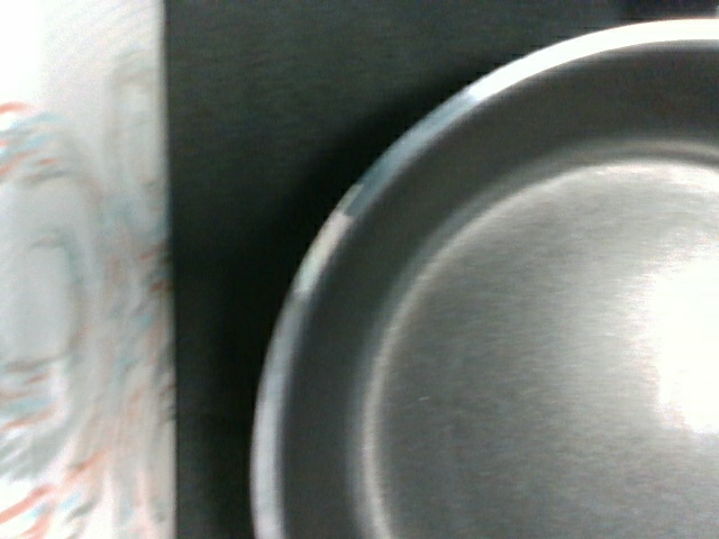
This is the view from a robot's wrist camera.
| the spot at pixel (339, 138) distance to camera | 21cm |
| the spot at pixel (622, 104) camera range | 19cm |
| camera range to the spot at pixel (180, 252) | 21cm |
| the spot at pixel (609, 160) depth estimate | 21cm |
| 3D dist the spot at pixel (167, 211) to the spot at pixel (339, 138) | 6cm |
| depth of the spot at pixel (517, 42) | 21cm |
